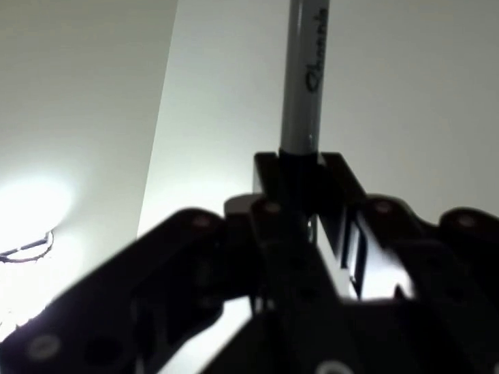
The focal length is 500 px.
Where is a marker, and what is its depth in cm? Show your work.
Position in the image: (308, 26)
Opposite edges: (289, 17), (327, 20)
Size in the image = sqrt((327 - 289)^2 + (20 - 17)^2) = 38 px
Physical size: about 1.1 cm
Depth = focal length * physical size / size in the image = 500 * 1.1 / 38 = 14.5 cm
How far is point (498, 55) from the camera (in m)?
1.041
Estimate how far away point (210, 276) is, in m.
0.120
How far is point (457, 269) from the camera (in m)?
0.095
